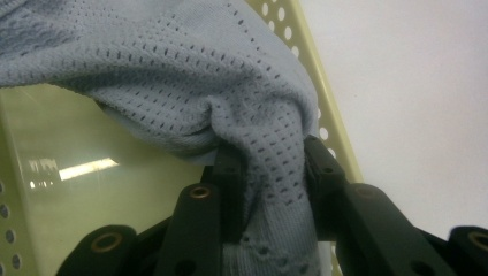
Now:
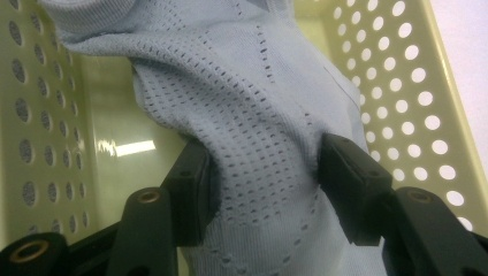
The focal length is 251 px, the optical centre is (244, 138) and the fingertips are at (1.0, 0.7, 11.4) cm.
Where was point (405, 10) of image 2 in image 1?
[285, 16]
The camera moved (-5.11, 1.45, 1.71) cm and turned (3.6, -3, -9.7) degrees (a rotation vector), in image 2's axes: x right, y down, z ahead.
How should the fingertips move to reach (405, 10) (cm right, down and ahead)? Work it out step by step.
Same point in image 1: (285, 16)
Lens distortion: small
With the camera's turn undone = (285, 16) rotated by (-3.6, 3, 9.7) degrees = (316, 43)
Disparity in x = 316 - 405 = -89 px
Pixels from centre = 316 - 244 = 72 px
Depth = (focal length * move right - pixels from centre * move ahead) / disparity = (251 * (-5.11) - 72 * 1.71) / (-89) = (-1282.61 - 123.12) / (-89) = -1405.73 / (-89) = 15.8 cm
Right of the camera ~ 10.3 cm
Down from the camera ~ -8.2 cm
Offset = (right, down, depth) - fingertips = (10.3, -8.2, 15.8) - (1.0, 0.7, 11.4) = (9.3, -8.9, 4.4) cm
Would closing now pinch that exact spot? no
